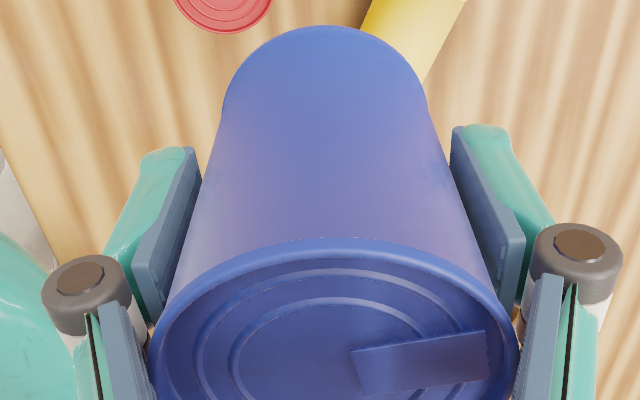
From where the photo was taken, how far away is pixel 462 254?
0.303 ft

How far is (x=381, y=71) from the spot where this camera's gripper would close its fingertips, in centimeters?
3.6

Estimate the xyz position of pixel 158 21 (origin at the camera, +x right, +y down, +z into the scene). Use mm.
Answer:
(-133, -147, 445)

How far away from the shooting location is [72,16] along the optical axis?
43.5cm

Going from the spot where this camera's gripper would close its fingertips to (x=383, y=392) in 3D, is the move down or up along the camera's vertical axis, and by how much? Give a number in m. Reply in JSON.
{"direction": "down", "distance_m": 0.037}

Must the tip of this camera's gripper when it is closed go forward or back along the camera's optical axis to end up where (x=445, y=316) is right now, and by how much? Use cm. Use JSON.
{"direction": "back", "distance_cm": 4.2}

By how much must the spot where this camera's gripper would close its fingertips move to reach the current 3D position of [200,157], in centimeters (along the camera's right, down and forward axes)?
(-11.7, -4.0, 38.6)

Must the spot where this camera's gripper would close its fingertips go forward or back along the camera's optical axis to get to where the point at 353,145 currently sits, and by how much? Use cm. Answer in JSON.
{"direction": "back", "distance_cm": 3.1}

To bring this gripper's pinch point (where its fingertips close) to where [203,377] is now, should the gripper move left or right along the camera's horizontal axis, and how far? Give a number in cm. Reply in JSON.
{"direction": "left", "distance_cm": 2.4}

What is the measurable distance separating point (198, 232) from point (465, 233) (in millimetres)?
50

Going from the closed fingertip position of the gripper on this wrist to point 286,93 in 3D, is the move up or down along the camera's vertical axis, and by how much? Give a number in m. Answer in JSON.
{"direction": "up", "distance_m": 0.024}

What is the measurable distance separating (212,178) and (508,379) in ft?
0.233

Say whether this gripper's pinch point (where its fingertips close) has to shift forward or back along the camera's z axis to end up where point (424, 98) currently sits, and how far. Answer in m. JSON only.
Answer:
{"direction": "forward", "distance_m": 0.034}

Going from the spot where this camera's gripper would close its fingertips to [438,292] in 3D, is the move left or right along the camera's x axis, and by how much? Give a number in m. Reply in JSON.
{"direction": "right", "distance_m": 0.018}

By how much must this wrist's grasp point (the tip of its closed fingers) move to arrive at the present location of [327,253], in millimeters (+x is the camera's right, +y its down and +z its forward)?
(0, 8, -57)

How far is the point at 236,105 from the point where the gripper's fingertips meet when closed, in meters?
0.034

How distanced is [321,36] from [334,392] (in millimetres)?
97

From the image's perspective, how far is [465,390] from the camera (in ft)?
0.350

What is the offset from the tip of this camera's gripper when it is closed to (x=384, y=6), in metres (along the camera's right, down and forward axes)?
(0.047, -0.146, 0.275)

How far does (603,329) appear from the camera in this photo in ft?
2.462
